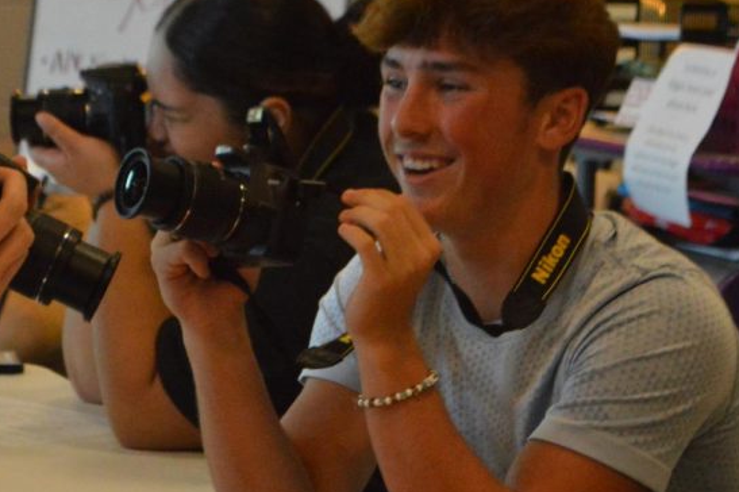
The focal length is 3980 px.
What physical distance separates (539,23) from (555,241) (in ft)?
0.75

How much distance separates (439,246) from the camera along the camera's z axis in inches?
137

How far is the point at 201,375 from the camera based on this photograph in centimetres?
375

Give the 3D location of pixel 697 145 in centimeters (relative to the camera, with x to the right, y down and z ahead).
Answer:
(46, -14, 554)

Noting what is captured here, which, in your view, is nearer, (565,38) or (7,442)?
(565,38)

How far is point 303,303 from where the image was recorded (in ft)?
15.0

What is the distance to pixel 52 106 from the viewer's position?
5.14 m

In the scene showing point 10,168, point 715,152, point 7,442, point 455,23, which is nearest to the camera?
point 10,168

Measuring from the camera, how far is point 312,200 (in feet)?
12.0

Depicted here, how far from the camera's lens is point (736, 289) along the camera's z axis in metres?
5.55

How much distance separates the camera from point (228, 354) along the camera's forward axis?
3752mm

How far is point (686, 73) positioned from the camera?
225 inches

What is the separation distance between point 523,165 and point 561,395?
1.06 feet

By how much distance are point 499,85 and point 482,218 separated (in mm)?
125

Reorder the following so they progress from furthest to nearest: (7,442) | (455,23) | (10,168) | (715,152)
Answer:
(715,152) > (7,442) > (455,23) > (10,168)

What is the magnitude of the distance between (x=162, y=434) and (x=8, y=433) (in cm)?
24

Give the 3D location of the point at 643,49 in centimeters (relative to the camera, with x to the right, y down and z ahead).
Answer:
(46, -33, 672)

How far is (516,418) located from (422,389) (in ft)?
0.87

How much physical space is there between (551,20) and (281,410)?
986mm

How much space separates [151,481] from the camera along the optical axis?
425 cm

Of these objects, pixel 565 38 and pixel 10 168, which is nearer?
pixel 10 168

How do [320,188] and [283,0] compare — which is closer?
[320,188]

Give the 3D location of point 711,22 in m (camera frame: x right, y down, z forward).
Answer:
(0.54, -0.35, 6.29)
